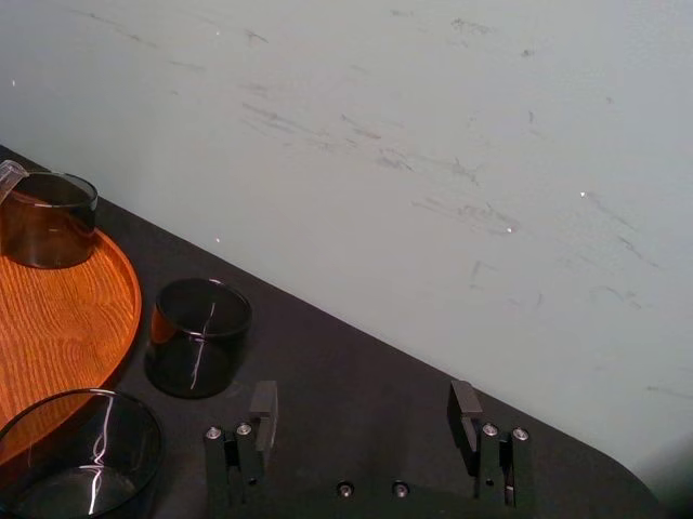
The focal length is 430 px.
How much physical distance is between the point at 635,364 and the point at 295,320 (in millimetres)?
326

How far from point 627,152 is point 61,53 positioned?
567 mm

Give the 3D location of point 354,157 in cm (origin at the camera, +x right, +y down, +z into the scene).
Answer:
(0.5, -10.4, 40.6)

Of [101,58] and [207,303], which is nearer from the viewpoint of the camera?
[207,303]

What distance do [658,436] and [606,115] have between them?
314mm

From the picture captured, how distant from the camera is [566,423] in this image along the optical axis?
0.435m

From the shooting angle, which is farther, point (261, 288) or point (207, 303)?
point (261, 288)

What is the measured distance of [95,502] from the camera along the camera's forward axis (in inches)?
8.49

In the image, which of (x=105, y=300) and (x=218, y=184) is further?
(x=218, y=184)

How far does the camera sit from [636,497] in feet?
1.225

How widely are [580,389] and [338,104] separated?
365mm

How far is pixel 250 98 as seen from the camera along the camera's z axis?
16.29 inches

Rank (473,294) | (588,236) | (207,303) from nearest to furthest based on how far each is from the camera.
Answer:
(207,303) < (588,236) < (473,294)

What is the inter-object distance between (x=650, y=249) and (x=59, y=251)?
1.624 feet

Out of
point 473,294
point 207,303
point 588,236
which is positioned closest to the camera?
point 207,303

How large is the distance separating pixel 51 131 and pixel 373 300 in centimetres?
42.4

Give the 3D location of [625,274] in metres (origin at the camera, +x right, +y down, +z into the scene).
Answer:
(0.244, 0.007, 0.374)

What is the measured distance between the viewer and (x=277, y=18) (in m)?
0.380

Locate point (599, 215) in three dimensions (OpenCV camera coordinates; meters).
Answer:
(0.215, -0.043, 0.363)

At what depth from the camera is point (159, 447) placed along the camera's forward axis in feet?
0.648

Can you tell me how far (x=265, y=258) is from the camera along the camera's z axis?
0.469 m

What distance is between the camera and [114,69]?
444 millimetres

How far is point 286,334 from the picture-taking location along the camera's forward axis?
0.397m
